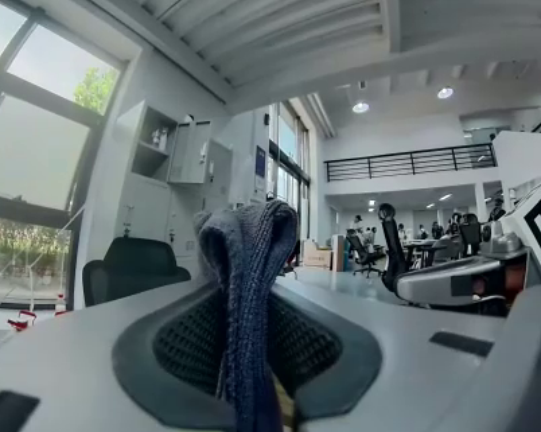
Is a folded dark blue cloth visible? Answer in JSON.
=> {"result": true}
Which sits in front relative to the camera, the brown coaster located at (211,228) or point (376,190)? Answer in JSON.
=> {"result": null}
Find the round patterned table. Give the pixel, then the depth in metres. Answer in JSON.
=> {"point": null, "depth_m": null}
